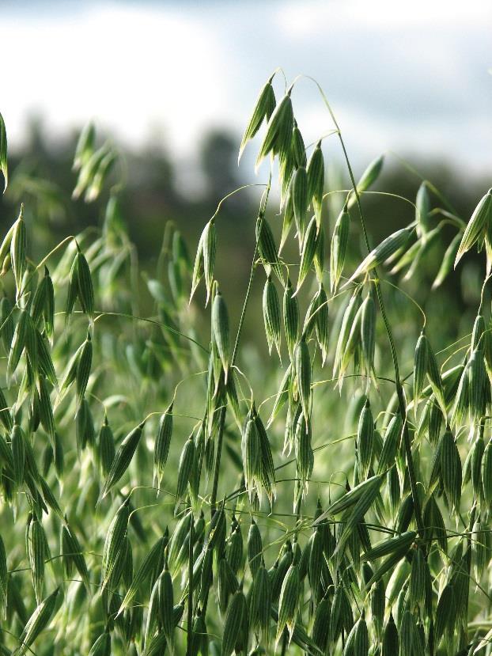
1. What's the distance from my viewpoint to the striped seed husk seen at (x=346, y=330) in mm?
approx. 315 millimetres
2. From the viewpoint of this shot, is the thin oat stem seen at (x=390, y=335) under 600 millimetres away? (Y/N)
Y
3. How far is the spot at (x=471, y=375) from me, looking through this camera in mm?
approx. 310 millimetres
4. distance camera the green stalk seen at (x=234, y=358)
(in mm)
approx. 313 millimetres
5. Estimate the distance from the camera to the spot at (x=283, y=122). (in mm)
approx. 309 millimetres
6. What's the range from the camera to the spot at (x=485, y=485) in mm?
approx. 317 millimetres
